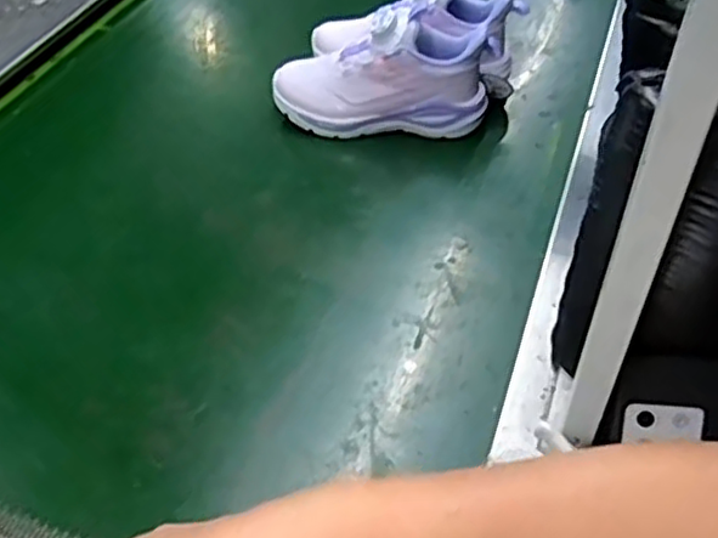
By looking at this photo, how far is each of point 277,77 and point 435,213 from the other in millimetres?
212

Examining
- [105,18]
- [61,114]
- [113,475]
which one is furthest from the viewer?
[105,18]

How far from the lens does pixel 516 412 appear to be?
20.45 inches

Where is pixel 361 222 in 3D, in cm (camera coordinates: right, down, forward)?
(0.2, -4.1, 68.9)

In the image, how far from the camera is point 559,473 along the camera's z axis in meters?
0.295

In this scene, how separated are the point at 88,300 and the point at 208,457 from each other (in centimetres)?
18.0

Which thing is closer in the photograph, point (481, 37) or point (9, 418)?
point (9, 418)

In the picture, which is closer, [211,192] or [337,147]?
[211,192]

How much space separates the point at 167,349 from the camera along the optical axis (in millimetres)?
581

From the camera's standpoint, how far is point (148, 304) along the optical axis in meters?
0.612

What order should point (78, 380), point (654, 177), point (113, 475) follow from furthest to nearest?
point (78, 380) → point (113, 475) → point (654, 177)

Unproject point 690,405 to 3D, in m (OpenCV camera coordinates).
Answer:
(0.195, 0.080, 0.455)

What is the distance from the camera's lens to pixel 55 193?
2.290 ft

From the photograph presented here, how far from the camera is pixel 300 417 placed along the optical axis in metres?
0.539

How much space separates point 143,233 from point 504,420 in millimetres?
342

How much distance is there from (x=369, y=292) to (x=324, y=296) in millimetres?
36

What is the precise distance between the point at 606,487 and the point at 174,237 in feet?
1.513

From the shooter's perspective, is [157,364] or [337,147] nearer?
[157,364]

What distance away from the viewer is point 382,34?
2.357ft

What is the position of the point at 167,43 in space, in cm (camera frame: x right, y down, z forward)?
(-21.0, -24.8, 86.0)

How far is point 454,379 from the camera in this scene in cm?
55.8

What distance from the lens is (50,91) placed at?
80.2 cm

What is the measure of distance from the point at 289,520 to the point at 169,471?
0.779 ft
